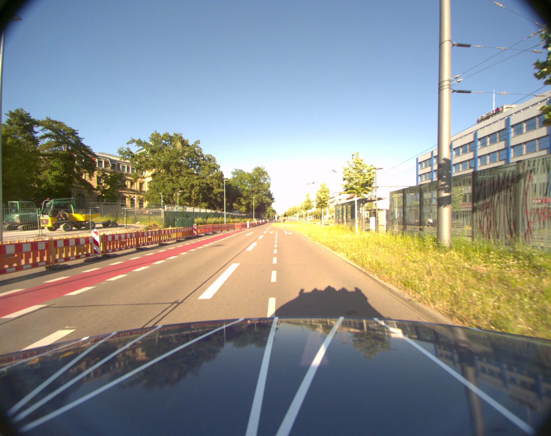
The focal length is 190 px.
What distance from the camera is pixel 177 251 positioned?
10.9 m

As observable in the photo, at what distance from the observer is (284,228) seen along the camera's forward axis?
29.4m

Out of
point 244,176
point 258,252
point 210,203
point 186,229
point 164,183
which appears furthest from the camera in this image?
point 244,176

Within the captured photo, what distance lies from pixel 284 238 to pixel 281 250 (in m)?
5.92

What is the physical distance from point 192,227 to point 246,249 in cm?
1024

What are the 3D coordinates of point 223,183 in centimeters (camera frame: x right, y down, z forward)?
(-1404, -968, 5099)

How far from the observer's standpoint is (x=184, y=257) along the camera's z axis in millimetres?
9091

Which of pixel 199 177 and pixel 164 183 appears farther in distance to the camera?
pixel 199 177

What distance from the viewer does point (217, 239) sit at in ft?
56.7

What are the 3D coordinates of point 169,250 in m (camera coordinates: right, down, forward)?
(-6.37, 1.81, 11.53)

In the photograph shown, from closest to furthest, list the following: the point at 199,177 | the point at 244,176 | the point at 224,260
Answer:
the point at 224,260
the point at 199,177
the point at 244,176

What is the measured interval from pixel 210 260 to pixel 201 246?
199 inches

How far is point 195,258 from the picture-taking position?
8902 millimetres

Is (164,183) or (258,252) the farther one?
(164,183)

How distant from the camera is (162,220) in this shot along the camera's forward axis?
25.7m

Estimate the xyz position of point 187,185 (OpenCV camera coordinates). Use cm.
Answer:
(-1980, -761, 4293)

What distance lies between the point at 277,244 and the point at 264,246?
132 centimetres

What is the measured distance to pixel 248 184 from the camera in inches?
2805

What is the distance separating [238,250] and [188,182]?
121ft

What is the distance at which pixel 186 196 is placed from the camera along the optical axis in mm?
46343

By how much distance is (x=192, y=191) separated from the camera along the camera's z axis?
49.5 m

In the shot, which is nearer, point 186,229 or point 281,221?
point 186,229

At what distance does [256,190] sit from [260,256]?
65.5 meters
